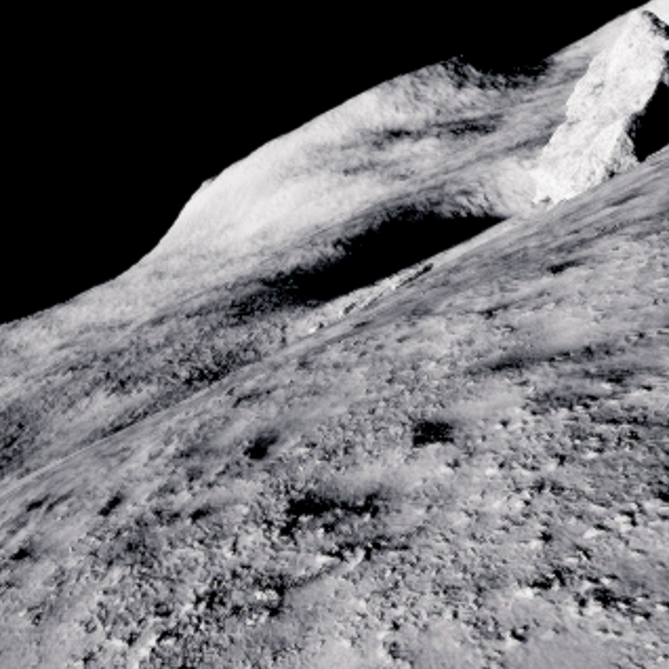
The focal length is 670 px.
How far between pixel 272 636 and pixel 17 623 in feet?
9.26

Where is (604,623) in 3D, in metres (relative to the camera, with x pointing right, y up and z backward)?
(0.91, -0.98, -2.19)

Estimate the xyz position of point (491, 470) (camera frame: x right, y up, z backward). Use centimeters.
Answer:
(87, -78, -373)

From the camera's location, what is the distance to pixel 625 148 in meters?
28.7

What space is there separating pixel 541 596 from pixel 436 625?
417mm

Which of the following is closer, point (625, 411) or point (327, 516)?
point (625, 411)

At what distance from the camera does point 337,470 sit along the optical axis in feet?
16.0

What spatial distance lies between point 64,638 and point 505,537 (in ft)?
9.63

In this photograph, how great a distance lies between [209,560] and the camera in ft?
14.0

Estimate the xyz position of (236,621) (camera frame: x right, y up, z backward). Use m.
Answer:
(-0.51, -1.49, -3.26)

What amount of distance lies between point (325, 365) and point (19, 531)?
15.2 feet

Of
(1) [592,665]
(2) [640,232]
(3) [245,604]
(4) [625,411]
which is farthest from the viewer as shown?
(2) [640,232]

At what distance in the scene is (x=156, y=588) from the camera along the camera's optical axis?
419cm

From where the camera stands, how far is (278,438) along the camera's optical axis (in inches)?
262

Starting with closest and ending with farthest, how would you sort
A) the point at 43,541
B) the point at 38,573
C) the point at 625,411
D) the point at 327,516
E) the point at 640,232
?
the point at 625,411
the point at 327,516
the point at 38,573
the point at 43,541
the point at 640,232

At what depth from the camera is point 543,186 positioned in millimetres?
31677

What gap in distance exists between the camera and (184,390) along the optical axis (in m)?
67.4

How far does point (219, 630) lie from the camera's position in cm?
325

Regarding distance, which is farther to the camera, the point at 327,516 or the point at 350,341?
the point at 350,341

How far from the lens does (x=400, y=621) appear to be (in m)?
2.66

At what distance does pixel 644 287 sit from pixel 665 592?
412cm

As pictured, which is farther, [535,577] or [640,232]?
[640,232]

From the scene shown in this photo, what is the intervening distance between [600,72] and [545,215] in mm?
9698
